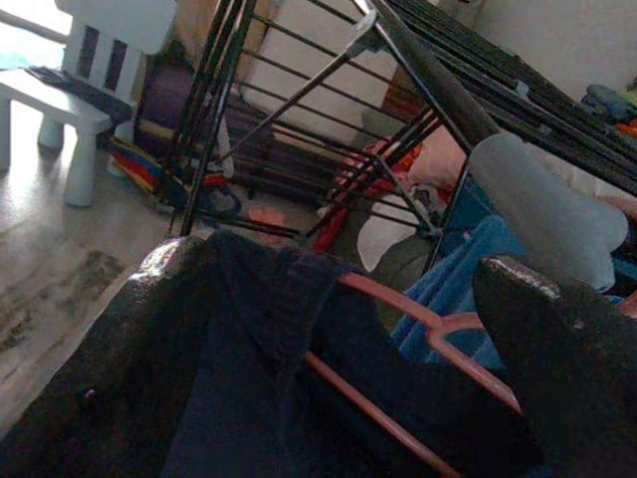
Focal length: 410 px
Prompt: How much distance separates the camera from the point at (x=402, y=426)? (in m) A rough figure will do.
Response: The camera is 0.26 m from the point at (x=402, y=426).

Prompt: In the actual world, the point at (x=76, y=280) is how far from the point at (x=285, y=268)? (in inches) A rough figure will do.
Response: ~36 in

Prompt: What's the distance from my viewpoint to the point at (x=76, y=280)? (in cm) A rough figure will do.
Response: Around 97 cm.

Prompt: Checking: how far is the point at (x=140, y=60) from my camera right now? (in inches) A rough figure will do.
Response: Depth: 45 in.

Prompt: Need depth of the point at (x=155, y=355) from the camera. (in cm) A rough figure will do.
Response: Approximately 7 cm.

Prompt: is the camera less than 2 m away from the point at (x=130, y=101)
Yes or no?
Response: yes

